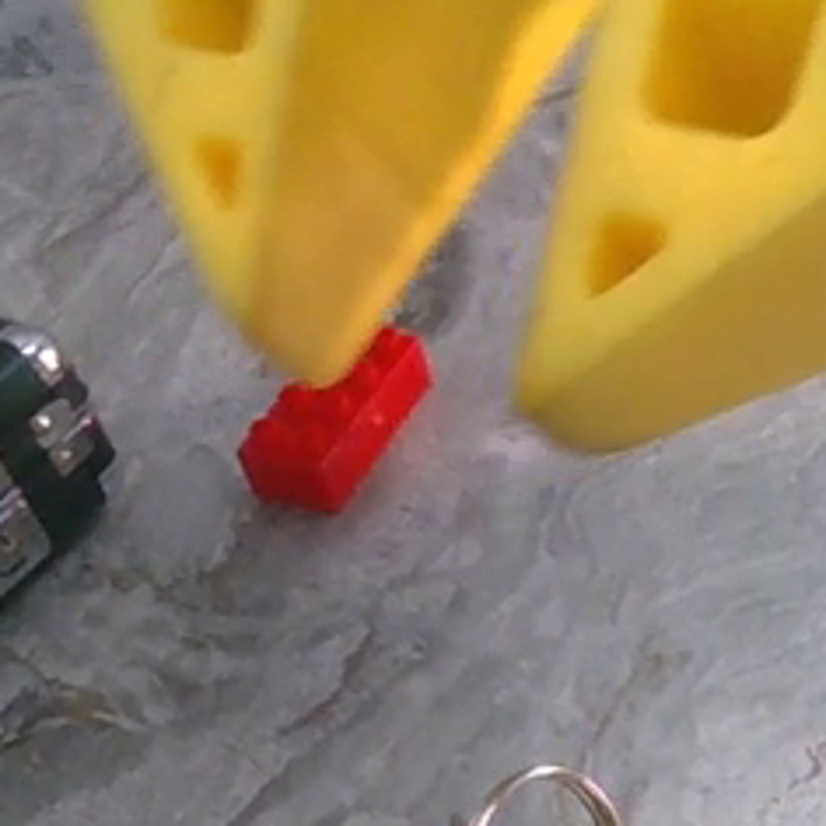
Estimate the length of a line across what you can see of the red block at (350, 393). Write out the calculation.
Physical span ≈ 6.8 cm
Opposite edges: (273, 502), (395, 331)
Apparent span = √((395 − 273)² + (502 − 331)²) = 210 px
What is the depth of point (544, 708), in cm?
34.3
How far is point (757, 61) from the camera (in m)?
0.09
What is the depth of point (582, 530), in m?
0.38
